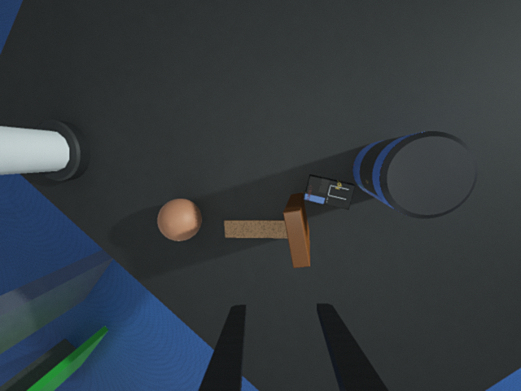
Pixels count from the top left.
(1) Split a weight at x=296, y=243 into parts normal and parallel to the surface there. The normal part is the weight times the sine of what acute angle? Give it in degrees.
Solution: 90°
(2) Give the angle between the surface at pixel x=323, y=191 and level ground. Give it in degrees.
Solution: 0°
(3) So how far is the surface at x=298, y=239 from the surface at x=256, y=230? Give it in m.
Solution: 0.13 m
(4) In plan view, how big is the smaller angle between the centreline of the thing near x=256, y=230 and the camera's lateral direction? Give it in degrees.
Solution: 3°
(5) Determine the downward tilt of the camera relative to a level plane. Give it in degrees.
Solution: 76°
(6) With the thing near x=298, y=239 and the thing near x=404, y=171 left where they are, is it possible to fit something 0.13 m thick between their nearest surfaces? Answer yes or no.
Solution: no
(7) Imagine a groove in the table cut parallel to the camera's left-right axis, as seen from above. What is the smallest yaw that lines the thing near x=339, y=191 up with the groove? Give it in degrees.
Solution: 12°
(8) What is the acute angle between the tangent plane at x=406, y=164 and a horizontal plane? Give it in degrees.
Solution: 0°
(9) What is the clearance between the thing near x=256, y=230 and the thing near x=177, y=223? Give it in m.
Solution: 0.03 m
